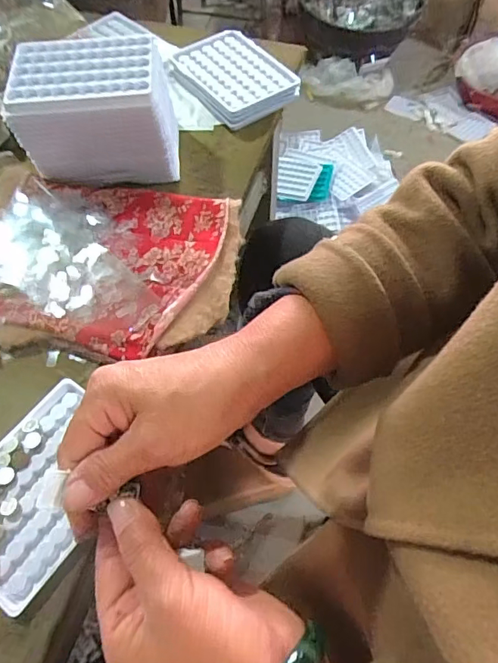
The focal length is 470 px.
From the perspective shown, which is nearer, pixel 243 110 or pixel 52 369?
pixel 52 369

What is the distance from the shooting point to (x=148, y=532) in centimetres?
23.7

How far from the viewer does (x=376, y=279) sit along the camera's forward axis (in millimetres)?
264

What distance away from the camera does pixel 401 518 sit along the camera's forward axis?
0.218 meters

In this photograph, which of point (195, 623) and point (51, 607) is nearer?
point (195, 623)

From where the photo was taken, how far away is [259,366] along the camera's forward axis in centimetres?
24.7

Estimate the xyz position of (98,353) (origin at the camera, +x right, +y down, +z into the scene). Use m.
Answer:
(-0.118, 0.017, 0.368)

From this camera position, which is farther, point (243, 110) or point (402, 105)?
point (402, 105)

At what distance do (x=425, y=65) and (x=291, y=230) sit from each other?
1.528 meters

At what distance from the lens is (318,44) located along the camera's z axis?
1.542 meters

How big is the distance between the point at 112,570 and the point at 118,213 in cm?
30.0

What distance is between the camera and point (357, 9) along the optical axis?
1.552 metres

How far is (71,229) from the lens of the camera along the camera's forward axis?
41.8cm

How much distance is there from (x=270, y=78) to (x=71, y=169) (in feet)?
0.780

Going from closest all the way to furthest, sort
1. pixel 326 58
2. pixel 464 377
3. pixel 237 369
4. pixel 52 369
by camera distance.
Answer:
pixel 464 377 < pixel 237 369 < pixel 52 369 < pixel 326 58

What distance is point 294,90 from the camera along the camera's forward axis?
509 millimetres

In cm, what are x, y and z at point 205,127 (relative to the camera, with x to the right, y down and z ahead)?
(-4.7, -22.0, 50.8)

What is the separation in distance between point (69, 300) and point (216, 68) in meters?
0.320

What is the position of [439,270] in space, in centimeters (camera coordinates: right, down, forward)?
(11.2, -3.6, 28.0)

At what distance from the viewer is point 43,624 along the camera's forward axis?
286mm

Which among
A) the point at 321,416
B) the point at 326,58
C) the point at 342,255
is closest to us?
the point at 342,255

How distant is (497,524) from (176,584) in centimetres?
14.1

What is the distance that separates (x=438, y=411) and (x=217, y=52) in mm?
493
